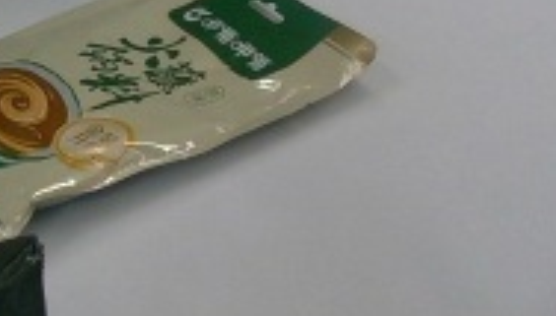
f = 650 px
Q1. What's the depth to the surface at (530, 284)?
A1. Close to 21.3 cm.

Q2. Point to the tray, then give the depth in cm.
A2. I can't tell, because I don't see any tray.

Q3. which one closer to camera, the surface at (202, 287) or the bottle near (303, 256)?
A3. The camera can't see the bottle from here.

Q4. Point to the pouch, then give the depth in cm.
A4. (99, 101), 25.3 cm

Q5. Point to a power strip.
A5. I don't see a power strip.

